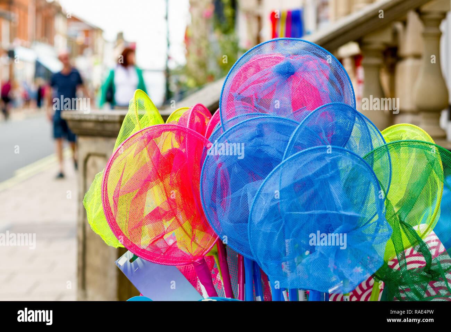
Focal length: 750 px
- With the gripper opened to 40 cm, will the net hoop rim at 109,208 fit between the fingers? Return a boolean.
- true
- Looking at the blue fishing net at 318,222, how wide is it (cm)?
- 19.4 cm
